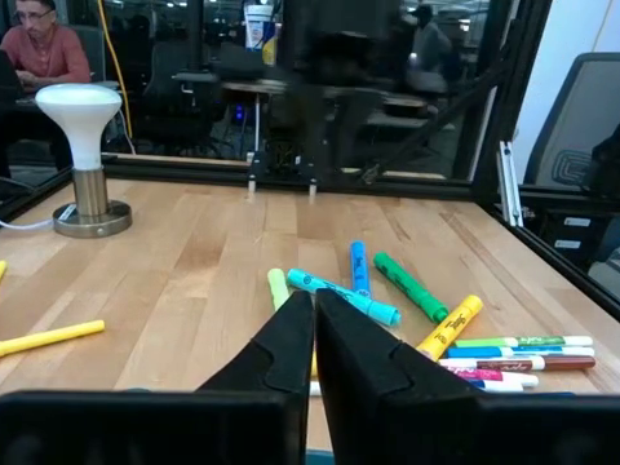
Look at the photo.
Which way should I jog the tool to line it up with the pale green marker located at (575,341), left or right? right
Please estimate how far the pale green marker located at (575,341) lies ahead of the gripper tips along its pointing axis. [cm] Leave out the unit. 22.4
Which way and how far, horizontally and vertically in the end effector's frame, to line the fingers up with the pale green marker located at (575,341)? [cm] 25.9 right, 16.1 down
